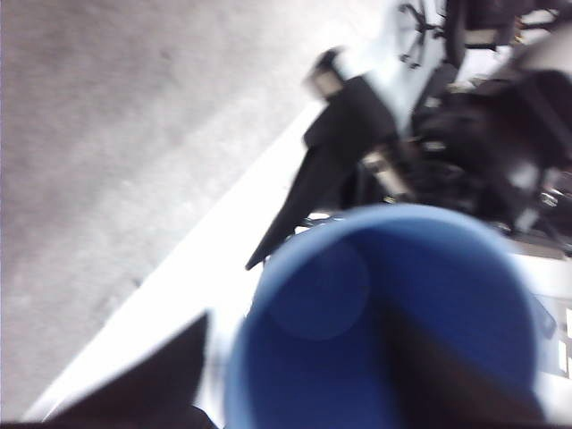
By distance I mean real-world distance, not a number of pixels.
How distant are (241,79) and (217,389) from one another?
317mm

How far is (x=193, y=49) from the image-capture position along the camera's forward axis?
1.031 feet

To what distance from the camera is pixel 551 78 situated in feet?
0.710

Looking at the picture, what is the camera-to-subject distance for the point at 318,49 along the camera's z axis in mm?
498

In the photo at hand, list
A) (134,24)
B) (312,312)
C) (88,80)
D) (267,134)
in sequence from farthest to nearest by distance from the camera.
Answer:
(267,134) > (134,24) > (88,80) > (312,312)

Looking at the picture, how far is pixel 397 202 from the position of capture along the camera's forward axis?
9.74 inches

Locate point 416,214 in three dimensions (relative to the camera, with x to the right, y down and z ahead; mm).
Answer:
(34, 0, 117)

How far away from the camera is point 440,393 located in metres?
0.075

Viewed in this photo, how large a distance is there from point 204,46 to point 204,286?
0.649 ft

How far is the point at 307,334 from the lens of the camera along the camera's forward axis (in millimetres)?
171

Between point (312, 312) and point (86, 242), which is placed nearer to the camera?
point (312, 312)

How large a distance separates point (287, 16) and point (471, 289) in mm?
384

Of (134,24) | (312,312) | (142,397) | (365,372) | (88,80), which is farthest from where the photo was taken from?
(134,24)

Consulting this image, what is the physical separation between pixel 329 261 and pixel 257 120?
25.0cm

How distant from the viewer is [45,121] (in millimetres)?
222

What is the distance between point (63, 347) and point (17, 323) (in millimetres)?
33

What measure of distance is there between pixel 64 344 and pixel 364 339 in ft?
0.611

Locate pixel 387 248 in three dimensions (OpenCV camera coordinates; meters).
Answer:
(0.035, 0.013, 0.156)

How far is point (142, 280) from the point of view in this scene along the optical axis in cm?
29.1

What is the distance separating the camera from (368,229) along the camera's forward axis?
146 millimetres

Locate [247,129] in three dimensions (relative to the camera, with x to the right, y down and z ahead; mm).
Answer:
(-48, -80, 385)

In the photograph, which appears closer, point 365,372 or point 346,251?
point 365,372
